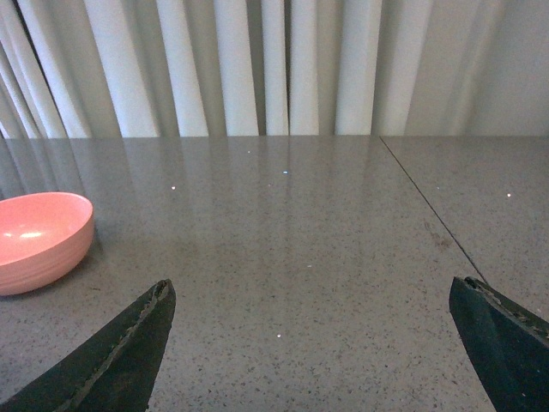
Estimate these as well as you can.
The approach-axis offset between the TCP and the bowl at pixel column 39, row 236 is 24 centimeters.
